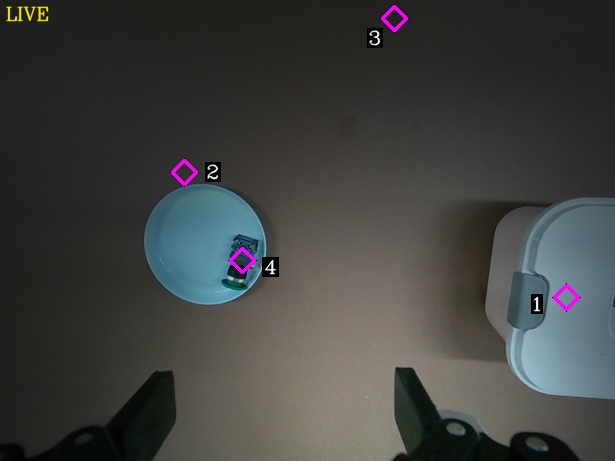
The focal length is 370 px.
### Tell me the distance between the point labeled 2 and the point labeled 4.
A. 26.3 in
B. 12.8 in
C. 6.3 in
C. 6.3 in

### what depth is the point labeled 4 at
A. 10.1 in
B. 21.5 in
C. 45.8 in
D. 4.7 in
B. 21.5 in

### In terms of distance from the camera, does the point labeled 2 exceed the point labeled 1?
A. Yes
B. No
A. Yes

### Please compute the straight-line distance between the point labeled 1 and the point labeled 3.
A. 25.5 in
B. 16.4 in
B. 16.4 in

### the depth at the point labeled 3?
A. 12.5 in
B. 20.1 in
B. 20.1 in

